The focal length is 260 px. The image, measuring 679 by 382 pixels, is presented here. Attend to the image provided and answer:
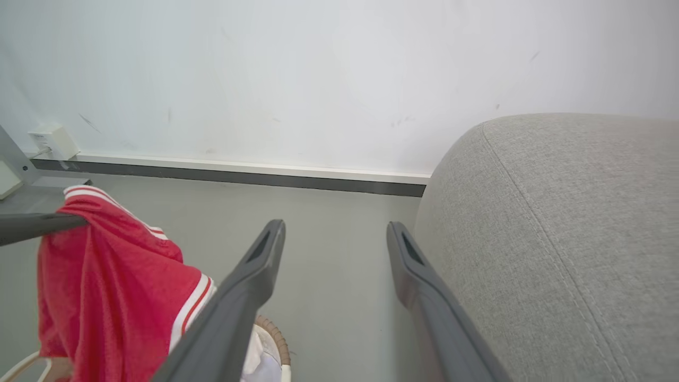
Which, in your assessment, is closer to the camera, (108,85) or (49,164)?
(108,85)

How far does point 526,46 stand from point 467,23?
0.118 m

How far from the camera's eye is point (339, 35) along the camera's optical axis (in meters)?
0.482

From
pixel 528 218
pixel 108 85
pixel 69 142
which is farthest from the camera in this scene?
pixel 69 142

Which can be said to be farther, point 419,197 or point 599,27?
point 419,197

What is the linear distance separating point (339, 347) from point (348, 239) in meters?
0.238

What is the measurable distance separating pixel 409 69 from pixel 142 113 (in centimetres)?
65.4

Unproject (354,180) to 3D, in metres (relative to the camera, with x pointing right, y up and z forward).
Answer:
(0.042, 0.081, 0.695)

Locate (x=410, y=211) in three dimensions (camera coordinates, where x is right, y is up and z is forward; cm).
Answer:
(18.3, -0.1, 66.7)

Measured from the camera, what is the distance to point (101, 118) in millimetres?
673

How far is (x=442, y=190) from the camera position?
32.4cm

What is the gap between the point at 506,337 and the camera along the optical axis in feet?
0.567

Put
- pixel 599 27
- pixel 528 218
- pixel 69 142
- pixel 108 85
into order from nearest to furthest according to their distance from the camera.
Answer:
pixel 528 218 → pixel 599 27 → pixel 108 85 → pixel 69 142

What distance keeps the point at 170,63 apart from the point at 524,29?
70.1cm

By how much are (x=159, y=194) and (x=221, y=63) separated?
413 mm

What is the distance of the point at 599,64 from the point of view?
1.453ft

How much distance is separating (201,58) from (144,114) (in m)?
0.243

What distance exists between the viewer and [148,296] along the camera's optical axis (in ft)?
0.751

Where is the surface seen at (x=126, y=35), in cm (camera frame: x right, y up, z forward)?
(-45.0, 37.2, 52.4)

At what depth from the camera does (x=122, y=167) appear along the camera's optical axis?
77.1 cm

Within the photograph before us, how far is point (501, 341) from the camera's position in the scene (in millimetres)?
175

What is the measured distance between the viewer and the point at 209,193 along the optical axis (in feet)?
2.389

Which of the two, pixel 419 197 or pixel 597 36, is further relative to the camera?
pixel 419 197
